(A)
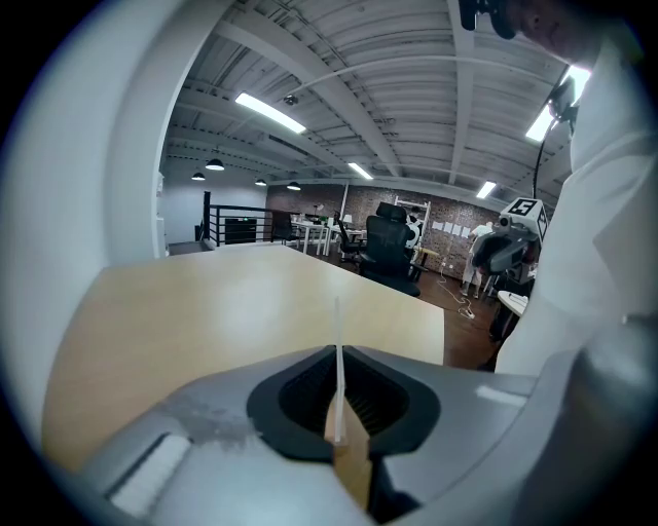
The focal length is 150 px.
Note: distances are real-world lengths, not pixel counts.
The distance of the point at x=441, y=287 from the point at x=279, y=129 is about 16 ft.
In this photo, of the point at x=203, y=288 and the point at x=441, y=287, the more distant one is the point at x=441, y=287.
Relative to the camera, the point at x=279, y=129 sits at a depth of 8 ft.
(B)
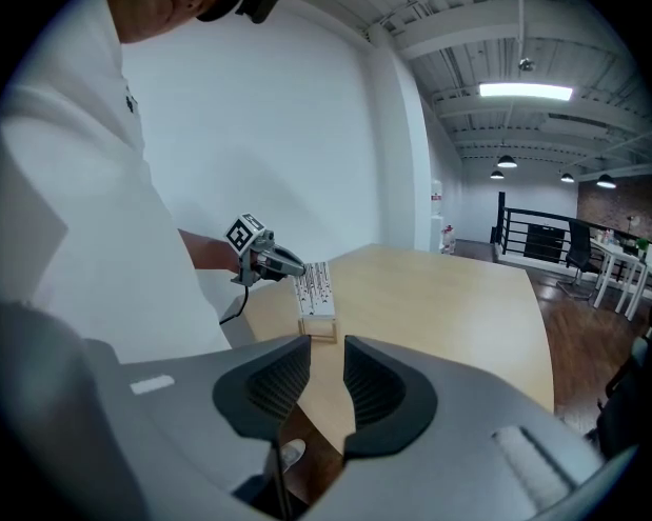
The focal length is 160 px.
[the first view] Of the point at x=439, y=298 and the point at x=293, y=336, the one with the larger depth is the point at x=439, y=298.
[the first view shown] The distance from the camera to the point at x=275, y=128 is 8 ft.
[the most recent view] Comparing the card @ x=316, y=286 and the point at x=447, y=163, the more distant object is the point at x=447, y=163.
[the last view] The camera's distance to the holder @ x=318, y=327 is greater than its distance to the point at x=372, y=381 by 1 ft.
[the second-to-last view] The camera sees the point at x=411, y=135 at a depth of 7 ft.
